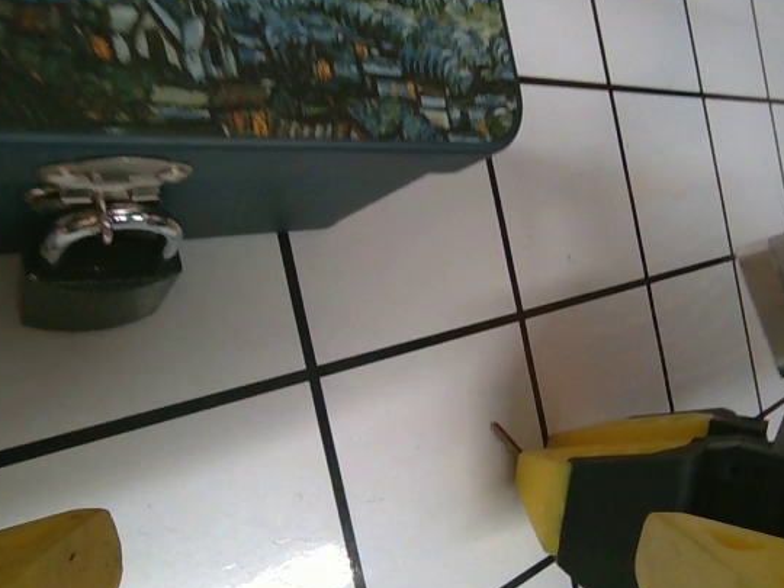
### Imagine wiping the image blank with a sideways stroke beginning at the left border. Does the swirl-painted box near (272, 54) vanish ahead of the centre point?
yes

### If a pan meant to centre the padlock near (100, 262) went the right way but far too far, which edge of the view would the padlock near (100, 262) drift toward, left or right?
right

### Is there more horizontal room between the swirl-painted box near (272, 54) and the right edge of the photo than between it and the left edge?
yes

### If only the left half of the picture were kept, would the padlock near (100, 262) be cropped out?
no

